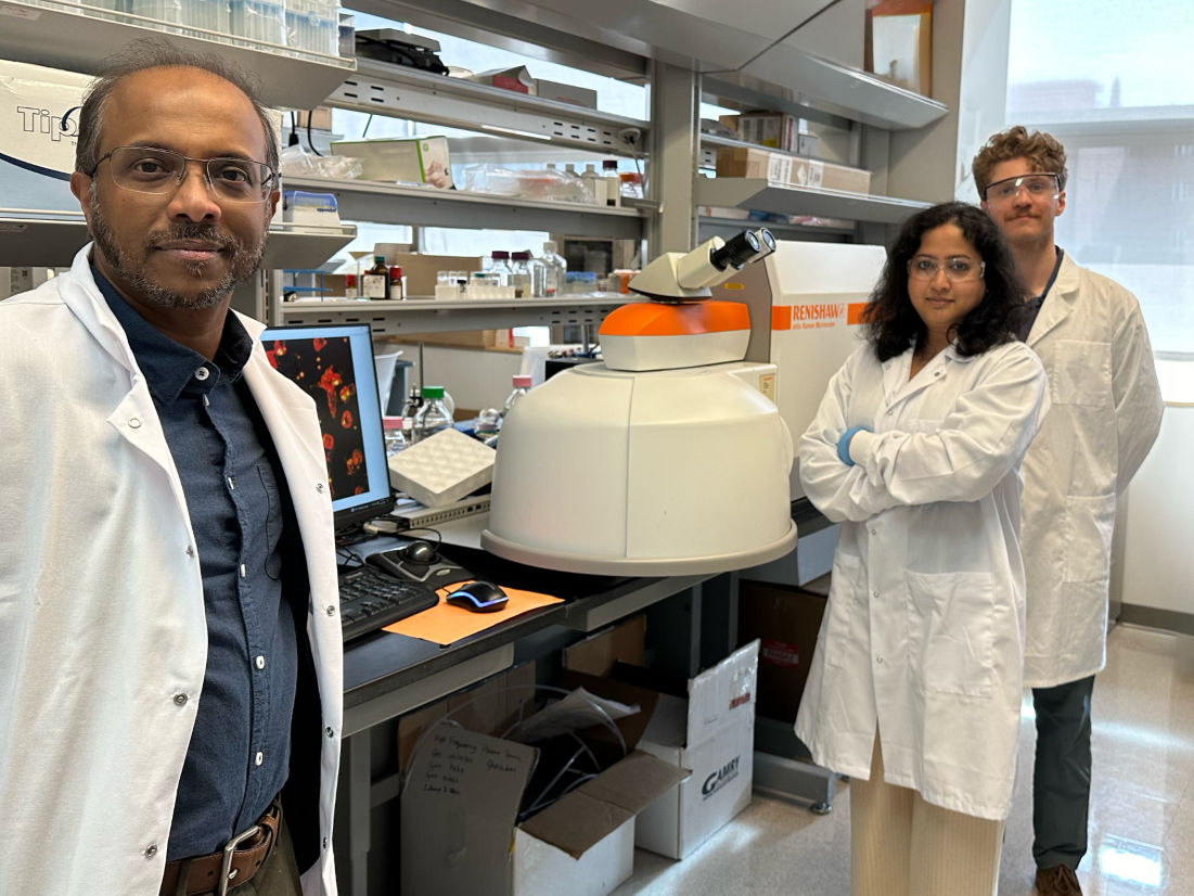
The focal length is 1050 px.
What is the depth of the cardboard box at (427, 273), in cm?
336.3
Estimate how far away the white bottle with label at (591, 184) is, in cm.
318.0
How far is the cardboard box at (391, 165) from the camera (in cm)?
264.3
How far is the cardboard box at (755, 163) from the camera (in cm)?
334.0
